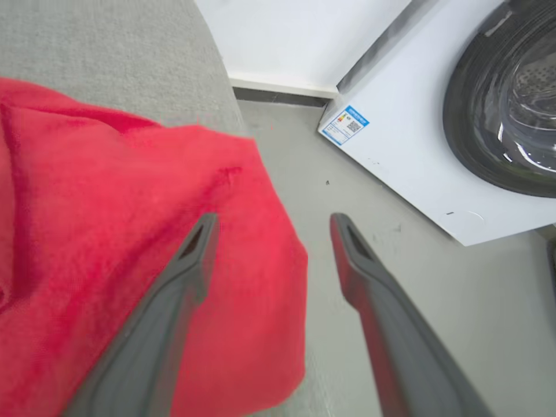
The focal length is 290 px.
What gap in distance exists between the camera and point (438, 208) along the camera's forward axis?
2.960 feet

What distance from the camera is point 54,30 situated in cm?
15.1

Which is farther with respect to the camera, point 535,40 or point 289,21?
point 289,21

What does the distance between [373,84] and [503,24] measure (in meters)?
0.26

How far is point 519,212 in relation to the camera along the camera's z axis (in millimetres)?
811

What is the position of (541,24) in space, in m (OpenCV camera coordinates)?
(0.401, -0.279, 0.409)

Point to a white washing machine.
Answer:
(409,151)

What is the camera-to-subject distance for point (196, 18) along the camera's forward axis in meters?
0.24

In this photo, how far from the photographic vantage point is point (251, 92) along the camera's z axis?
2.429ft

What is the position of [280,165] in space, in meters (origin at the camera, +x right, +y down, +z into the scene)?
(0.006, -0.114, 0.734)

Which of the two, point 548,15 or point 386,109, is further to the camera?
point 386,109

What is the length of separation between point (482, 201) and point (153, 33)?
0.94 metres

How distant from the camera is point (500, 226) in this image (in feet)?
2.88

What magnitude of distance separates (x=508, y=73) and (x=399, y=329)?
2.011 feet

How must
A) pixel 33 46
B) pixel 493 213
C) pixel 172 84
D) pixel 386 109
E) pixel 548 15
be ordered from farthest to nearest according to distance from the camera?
pixel 493 213, pixel 386 109, pixel 548 15, pixel 172 84, pixel 33 46

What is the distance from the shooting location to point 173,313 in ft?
0.23

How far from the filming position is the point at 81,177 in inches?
4.39

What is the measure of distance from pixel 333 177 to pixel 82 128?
73.7cm
